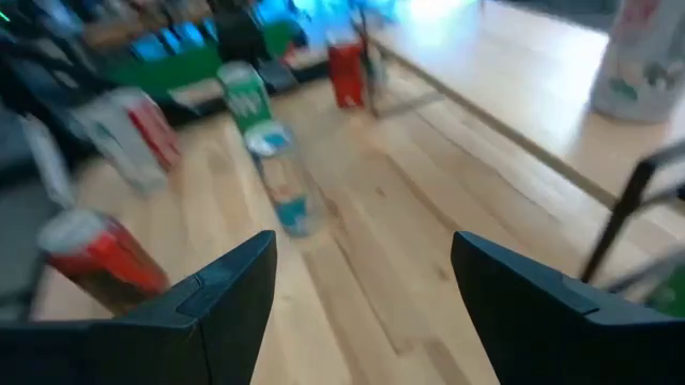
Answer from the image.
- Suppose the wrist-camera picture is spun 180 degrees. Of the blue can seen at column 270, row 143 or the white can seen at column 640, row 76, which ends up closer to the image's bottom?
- the white can
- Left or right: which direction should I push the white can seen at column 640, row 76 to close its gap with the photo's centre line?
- left
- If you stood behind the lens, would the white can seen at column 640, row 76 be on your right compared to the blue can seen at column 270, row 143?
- yes
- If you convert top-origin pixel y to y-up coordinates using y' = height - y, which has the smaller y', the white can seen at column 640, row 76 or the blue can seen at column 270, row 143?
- the blue can
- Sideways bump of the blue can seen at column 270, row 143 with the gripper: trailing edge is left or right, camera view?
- right
